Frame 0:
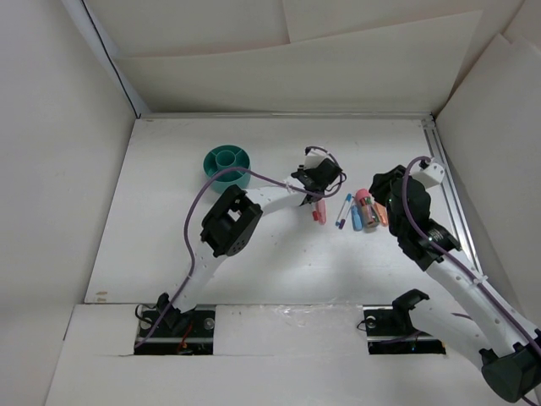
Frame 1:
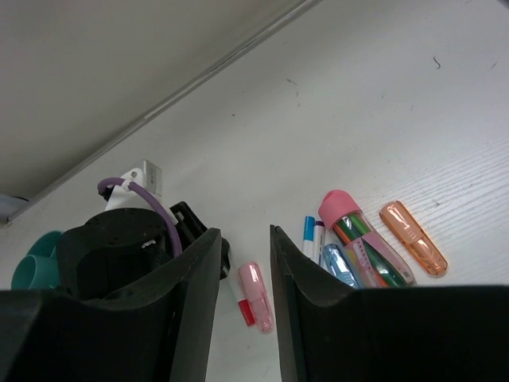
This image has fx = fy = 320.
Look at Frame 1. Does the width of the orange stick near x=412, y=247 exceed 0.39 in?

Yes

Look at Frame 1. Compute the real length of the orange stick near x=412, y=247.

3.3 in

